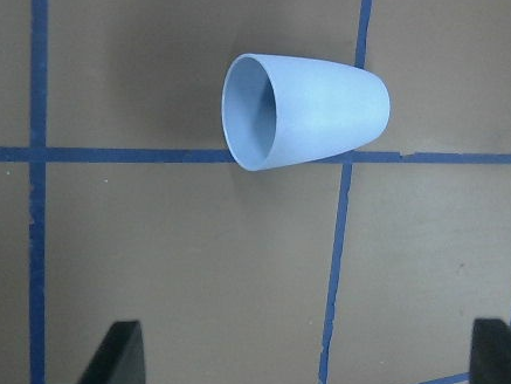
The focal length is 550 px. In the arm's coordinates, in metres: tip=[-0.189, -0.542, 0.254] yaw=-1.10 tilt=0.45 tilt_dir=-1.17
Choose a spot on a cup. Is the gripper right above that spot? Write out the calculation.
Cup: pixel (292, 109)
Spot straight below the gripper: (131, 179)
Gap right in the picture: about 0.090 m
Gap up in the picture: about 0.049 m
Picture right, in the arm's axes = (cos(yaw), sin(yaw)) = (cos(-1.10), sin(-1.10)) = (0.454, -0.891)
Picture up, in the arm's axes = (-sin(yaw), cos(yaw)) = (0.891, 0.454)
Move = gap right * picture right + gap up * picture up = 0.090 * (0.454, -0.891) + 0.049 * (0.891, 0.454) = (0.085, -0.058) m
New position = tip + move = (-0.189, -0.542) + (0.085, -0.058) = (-0.104, -0.600) m
Distance to move = sqrt(0.085^2 + (-0.058)^2) = 0.103 m
Lined up (within 0.02 m)? 0.103 >= 0.02, so no
